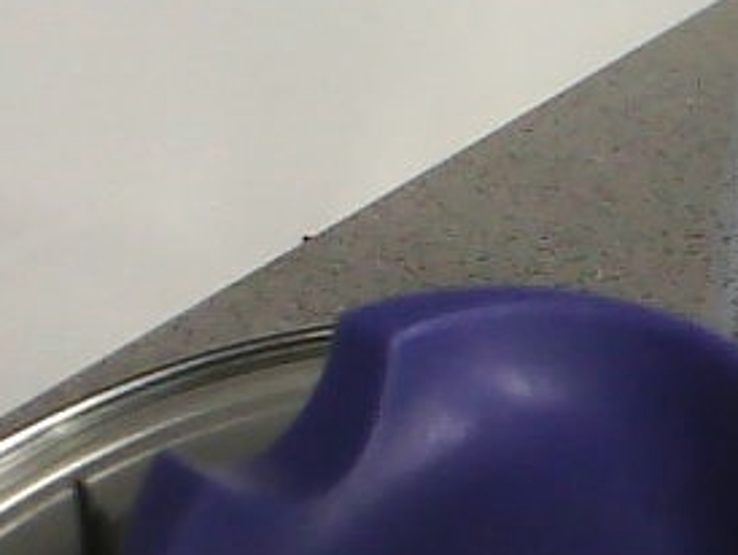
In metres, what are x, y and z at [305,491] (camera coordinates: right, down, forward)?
(-0.005, 0.019, 0.119)

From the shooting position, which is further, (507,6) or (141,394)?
(507,6)

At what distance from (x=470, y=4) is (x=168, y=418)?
1.202 ft

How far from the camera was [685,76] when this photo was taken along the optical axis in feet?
2.056

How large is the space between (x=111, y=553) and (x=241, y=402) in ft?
0.291

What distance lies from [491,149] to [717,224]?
0.104 meters

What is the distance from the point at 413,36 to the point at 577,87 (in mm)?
136

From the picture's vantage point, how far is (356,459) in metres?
0.122

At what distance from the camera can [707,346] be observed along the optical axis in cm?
12.7

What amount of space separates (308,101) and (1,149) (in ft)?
0.410

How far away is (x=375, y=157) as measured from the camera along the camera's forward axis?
1.709ft

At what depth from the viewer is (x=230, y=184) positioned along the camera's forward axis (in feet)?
1.519

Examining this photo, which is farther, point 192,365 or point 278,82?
point 278,82

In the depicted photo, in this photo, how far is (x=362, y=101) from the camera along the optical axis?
500mm

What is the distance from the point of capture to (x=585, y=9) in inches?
23.61

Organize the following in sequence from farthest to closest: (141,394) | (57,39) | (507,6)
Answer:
(507,6) → (57,39) → (141,394)

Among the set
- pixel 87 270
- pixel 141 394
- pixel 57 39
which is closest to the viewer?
pixel 141 394

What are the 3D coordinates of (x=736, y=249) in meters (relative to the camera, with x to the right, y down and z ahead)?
(0.143, -0.011, 0.504)

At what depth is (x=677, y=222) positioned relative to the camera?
1.701 ft

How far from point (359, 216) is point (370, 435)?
1.306ft

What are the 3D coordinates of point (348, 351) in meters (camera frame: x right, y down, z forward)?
(-0.002, 0.007, 0.130)

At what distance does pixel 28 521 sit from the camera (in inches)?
6.87

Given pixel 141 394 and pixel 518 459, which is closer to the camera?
pixel 518 459
